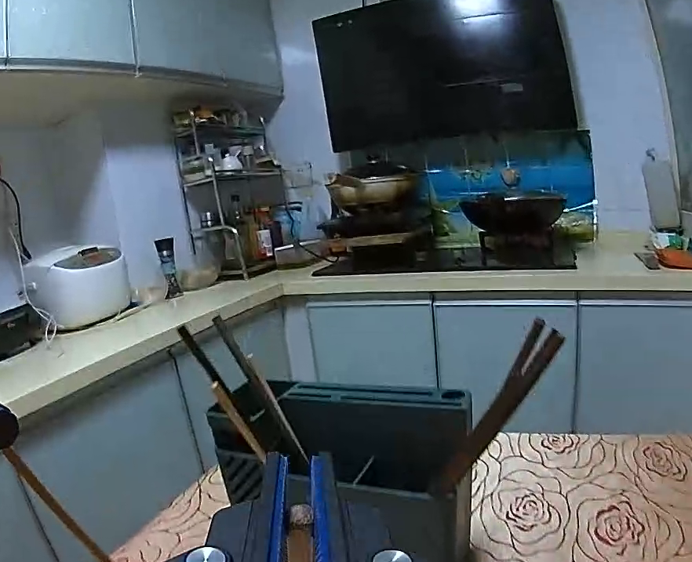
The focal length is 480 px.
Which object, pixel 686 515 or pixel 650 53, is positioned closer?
pixel 686 515

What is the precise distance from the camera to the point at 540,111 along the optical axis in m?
1.38

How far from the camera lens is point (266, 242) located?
5.483 feet

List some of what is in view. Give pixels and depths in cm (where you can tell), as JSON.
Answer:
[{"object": "rose-patterned beige tablecloth", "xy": [617, 527], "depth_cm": 36.5}, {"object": "pale countertop", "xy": [162, 324], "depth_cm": 102.0}, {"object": "white rice cooker", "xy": [79, 284], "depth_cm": 107.9}, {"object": "tiered metal spice rack", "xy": [228, 198], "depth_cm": 161.5}, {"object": "black glass range hood", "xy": [449, 60]}]

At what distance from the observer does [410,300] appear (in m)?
1.21

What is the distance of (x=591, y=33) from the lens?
1322 millimetres

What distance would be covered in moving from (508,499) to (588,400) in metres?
0.75

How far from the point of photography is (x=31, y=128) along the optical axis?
127.6cm

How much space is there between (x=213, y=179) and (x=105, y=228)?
37.2 cm

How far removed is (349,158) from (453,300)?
829 millimetres

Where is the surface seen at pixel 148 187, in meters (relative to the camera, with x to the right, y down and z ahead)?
(-0.612, -0.311, 1.422)

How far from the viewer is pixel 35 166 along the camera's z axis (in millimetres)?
1294

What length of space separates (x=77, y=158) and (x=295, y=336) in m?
0.89

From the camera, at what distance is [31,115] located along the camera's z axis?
1185 millimetres

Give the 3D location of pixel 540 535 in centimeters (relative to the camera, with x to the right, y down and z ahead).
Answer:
(19.0, 23.0, 38.2)

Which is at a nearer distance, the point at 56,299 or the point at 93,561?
the point at 93,561

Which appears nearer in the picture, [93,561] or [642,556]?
[642,556]

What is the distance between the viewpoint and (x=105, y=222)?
1.32m
